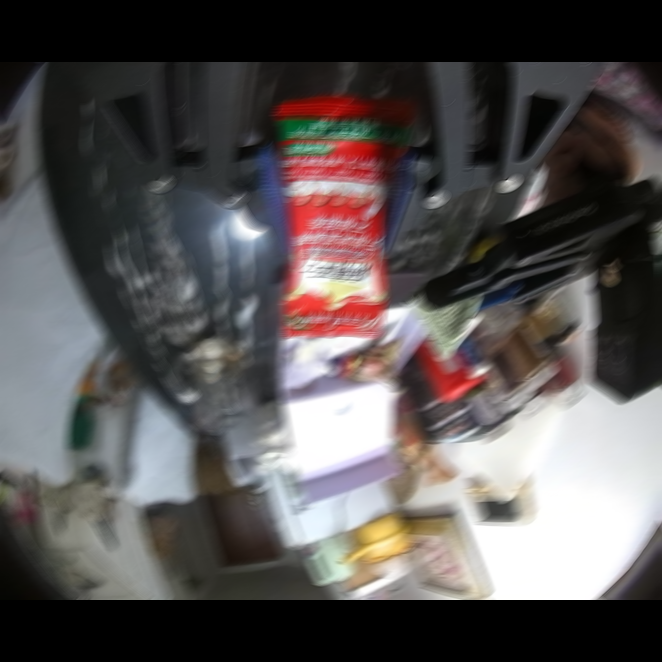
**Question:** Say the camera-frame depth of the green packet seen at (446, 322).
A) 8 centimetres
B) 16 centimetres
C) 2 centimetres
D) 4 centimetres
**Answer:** B

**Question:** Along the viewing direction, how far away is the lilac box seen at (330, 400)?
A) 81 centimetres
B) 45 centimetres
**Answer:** B

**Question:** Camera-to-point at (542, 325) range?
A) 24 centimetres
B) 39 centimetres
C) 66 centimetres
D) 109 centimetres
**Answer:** B

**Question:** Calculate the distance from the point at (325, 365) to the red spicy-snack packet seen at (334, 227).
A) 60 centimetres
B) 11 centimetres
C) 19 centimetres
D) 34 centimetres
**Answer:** D

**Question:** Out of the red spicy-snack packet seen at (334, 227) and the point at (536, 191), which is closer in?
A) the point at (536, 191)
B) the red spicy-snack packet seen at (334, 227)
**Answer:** B

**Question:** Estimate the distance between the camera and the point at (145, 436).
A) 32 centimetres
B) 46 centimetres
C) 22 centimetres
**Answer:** B

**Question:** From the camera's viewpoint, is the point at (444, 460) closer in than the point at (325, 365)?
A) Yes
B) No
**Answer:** B

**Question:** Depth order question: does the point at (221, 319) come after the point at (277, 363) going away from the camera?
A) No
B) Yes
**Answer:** A

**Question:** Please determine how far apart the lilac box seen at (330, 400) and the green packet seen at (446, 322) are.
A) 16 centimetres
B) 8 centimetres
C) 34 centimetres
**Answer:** C

